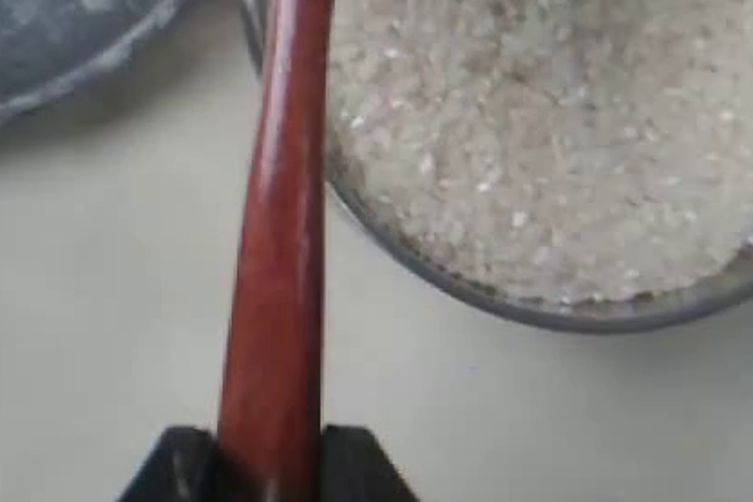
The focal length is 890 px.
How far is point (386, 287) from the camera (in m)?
0.23
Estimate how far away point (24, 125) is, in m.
0.21
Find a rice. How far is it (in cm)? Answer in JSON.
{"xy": [592, 58], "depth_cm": 17.8}
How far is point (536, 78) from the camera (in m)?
0.17
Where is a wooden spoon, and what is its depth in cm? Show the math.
Position in the image: (270, 399)
Opposite edges: (240, 253), (323, 259)
Size in pixels = √((323 - 240)² + (259 - 253)²) = 83 px
Actual size ≈ 1.0 cm
Depth = focal length × actual size / size in pixels = 890 × 1.0 / 83 = 10.7 cm
